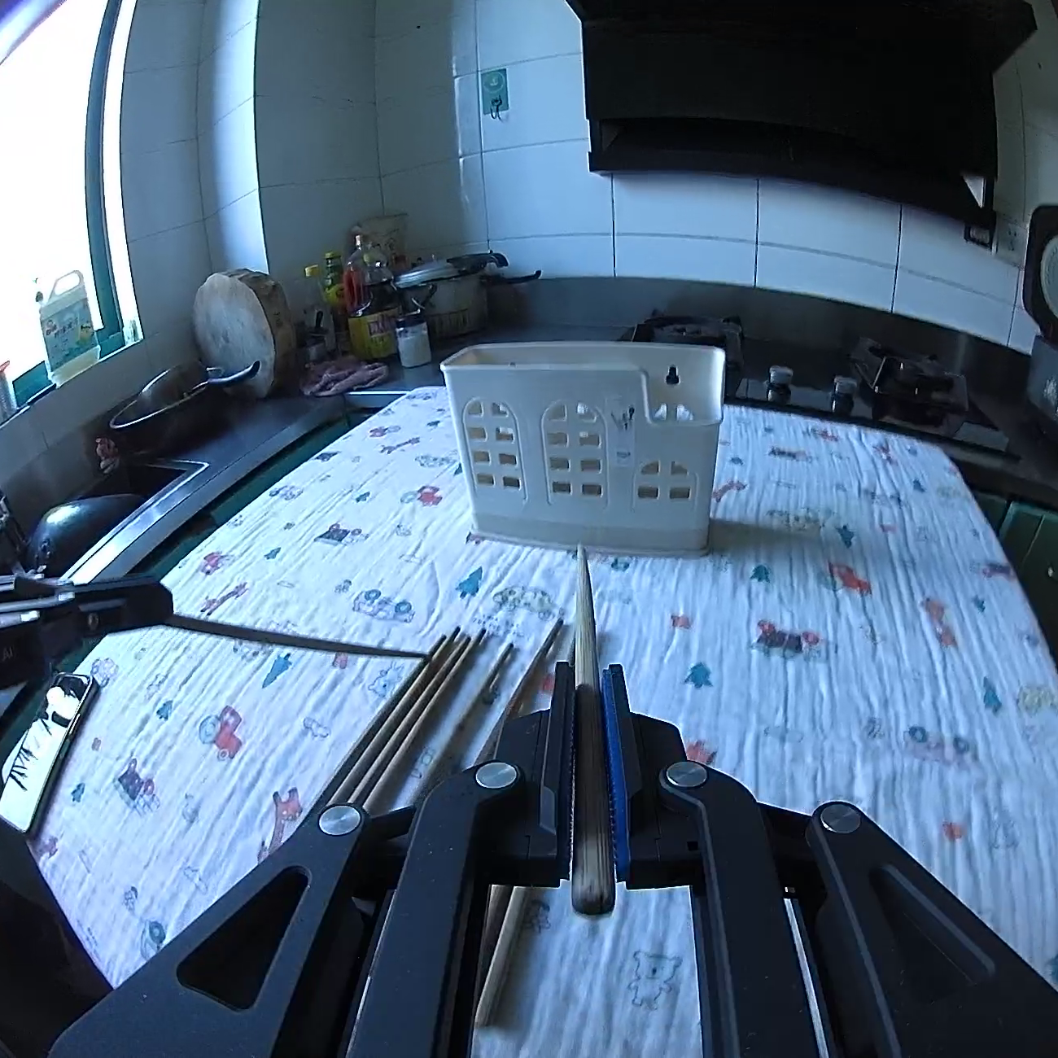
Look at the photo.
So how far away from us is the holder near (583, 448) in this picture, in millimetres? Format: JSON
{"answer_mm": 332}
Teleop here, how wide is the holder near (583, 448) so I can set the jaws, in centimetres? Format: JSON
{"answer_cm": 18.6}
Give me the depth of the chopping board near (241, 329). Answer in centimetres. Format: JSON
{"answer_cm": 75.1}
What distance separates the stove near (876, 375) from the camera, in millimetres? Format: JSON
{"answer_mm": 738}
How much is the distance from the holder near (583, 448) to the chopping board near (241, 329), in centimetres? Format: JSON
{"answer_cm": 87.6}
